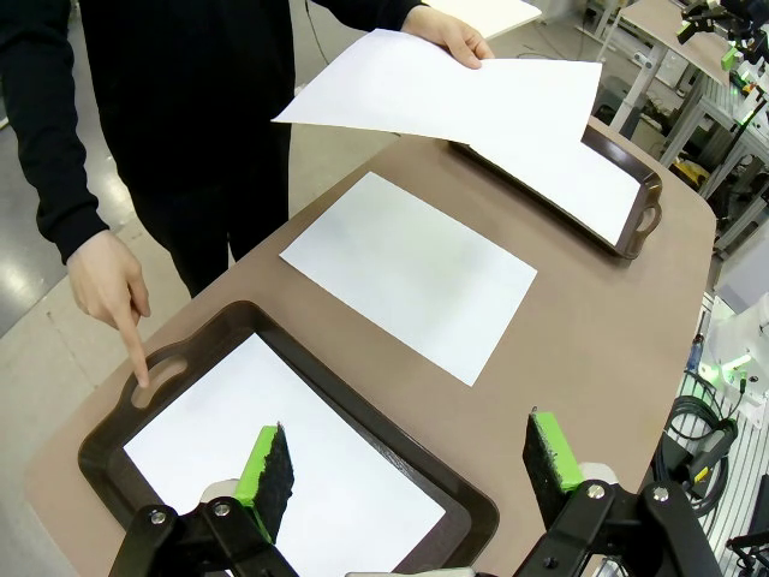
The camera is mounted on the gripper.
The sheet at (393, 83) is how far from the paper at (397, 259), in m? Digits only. 0.243
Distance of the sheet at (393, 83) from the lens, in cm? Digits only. 40.6
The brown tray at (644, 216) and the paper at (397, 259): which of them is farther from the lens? brown tray
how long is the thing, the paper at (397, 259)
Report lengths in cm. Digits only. 29.3
